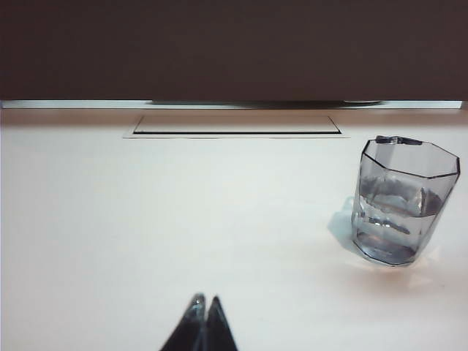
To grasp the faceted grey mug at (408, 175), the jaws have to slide right.
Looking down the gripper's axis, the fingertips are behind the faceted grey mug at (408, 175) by 169 millimeters.
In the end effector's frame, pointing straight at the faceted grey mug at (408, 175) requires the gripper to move down.
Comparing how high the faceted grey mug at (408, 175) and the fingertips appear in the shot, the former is higher.
